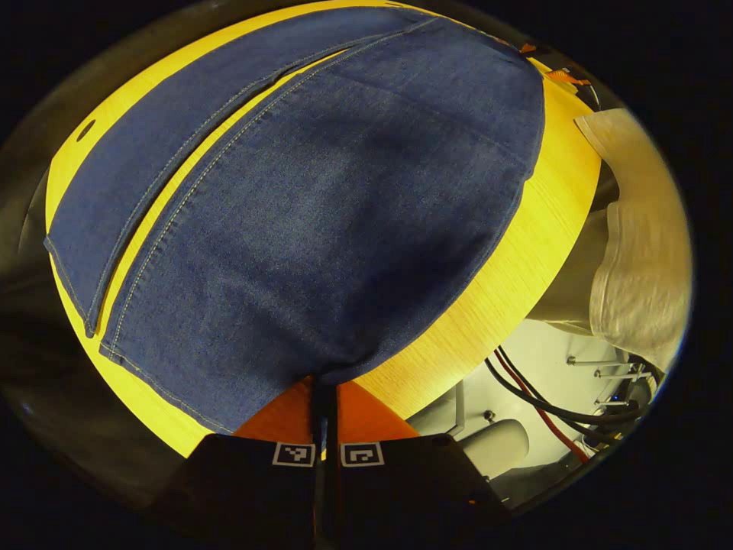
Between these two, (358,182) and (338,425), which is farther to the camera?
(358,182)

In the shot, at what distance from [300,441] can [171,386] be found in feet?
0.348

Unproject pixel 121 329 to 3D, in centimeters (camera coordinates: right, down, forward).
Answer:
(-15.8, 4.1, 9.5)

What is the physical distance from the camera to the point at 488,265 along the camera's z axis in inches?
4.45

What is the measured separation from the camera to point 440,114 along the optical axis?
107 mm

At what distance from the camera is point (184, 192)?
10.0 centimetres

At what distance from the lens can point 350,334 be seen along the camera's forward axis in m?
0.108

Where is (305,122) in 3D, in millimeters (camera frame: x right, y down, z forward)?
(-28, -92, 103)

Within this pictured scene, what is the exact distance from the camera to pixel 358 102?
0.104 m

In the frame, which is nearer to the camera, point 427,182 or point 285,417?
point 285,417

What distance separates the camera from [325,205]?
0.104 meters

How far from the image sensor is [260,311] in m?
0.103

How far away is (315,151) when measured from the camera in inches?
4.08

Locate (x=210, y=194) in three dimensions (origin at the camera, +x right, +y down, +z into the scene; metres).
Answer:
(-0.078, -0.048, 0.101)

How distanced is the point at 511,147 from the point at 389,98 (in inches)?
3.12

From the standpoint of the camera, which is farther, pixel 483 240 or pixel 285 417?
pixel 483 240

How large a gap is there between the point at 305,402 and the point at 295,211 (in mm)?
97

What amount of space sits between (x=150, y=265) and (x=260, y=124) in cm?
11.1

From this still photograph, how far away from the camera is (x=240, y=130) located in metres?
0.100

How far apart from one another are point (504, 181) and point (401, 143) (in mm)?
61

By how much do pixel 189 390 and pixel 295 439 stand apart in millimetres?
89
